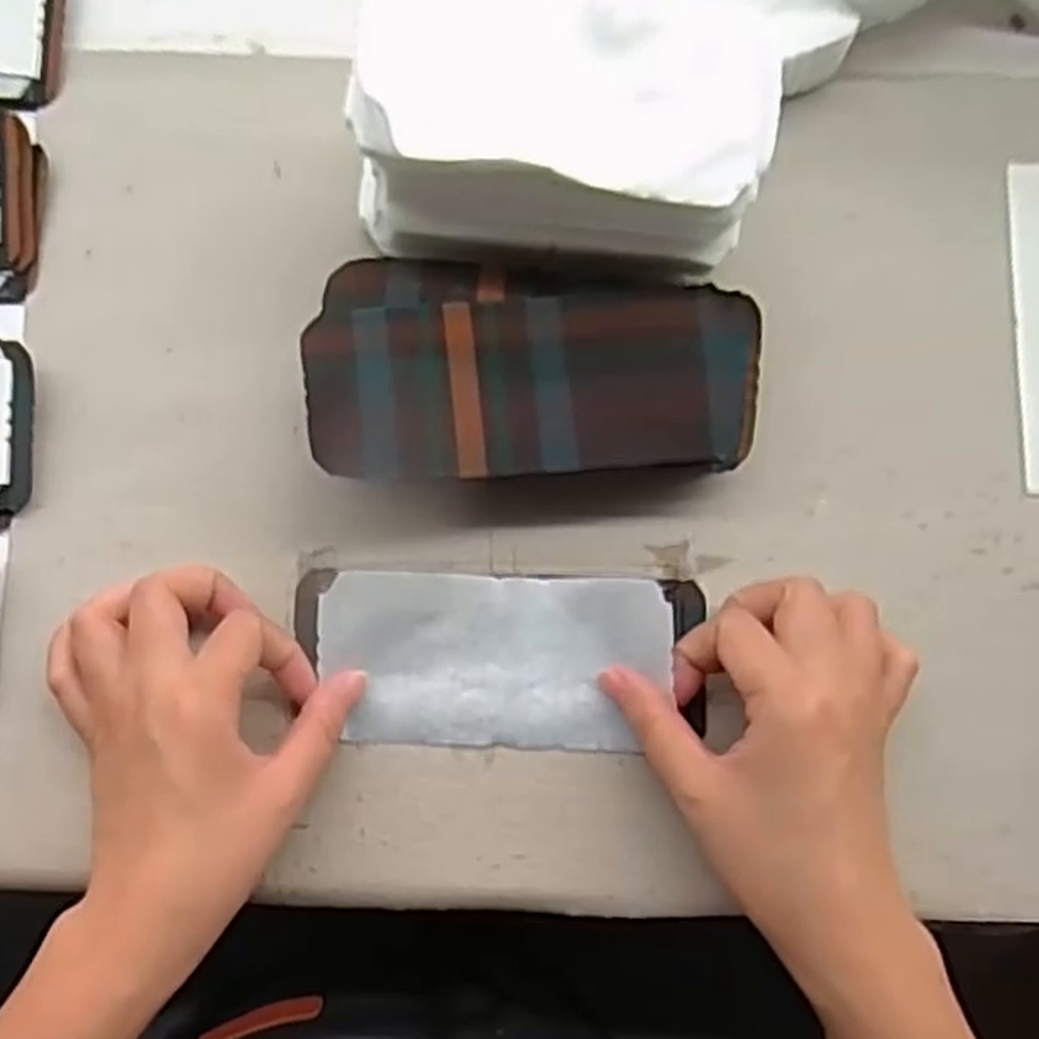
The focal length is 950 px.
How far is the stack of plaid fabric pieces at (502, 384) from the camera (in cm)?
38.6
